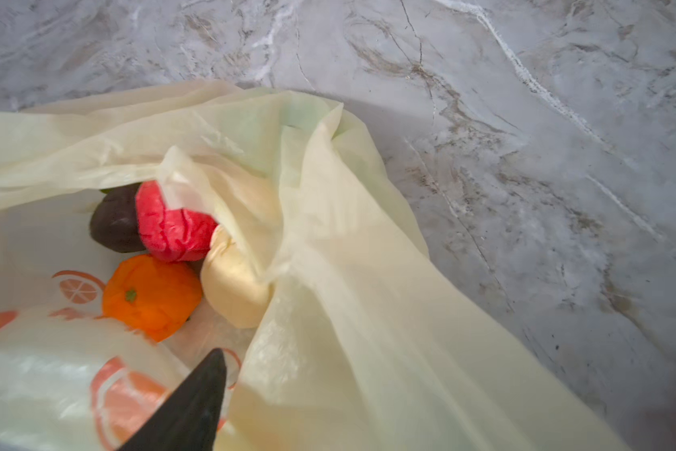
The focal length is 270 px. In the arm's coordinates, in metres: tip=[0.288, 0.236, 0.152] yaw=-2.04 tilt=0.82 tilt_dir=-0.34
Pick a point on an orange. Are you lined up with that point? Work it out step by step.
Orange: at (152, 295)
Spot straight below the gripper: (348, 334)
Gap right in the picture ≈ -0.143 m
Gap up in the picture ≈ 0.026 m
Picture right, in the arm's axes = (cos(yaw), sin(yaw)) = (cos(-2.04), sin(-2.04)) = (-0.452, -0.892)
Picture up, in the arm's axes = (-sin(yaw), cos(yaw)) = (0.892, -0.452)
Move = gap right · picture right + gap up · picture up = -0.143 · (-0.452, -0.892) + 0.026 · (0.892, -0.452) = (0.088, 0.116) m
Goal = tip + move = (0.288, 0.236) + (0.088, 0.116) = (0.376, 0.352) m
Length of the move = √(0.088² + 0.116²) = 0.146 m
Lined up (within 0.02 m)? 0.146 ≥ 0.02, so no
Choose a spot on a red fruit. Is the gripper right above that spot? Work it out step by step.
Red fruit: at (173, 227)
Spot straight below the gripper: (348, 334)
Gap right in the picture ≈ -0.123 m
Gap up in the picture ≈ 0.070 m
Picture right, in the arm's axes = (cos(yaw), sin(yaw)) = (cos(-2.04), sin(-2.04)) = (-0.452, -0.892)
Picture up, in the arm's axes = (-sin(yaw), cos(yaw)) = (0.892, -0.452)
Move = gap right · picture right + gap up · picture up = -0.123 · (-0.452, -0.892) + 0.070 · (0.892, -0.452) = (0.118, 0.078) m
Goal = tip + move = (0.288, 0.236) + (0.118, 0.078) = (0.406, 0.314) m
Length of the move = √(0.118² + 0.078²) = 0.141 m
Lined up (within 0.02 m)? 0.141 ≥ 0.02, so no
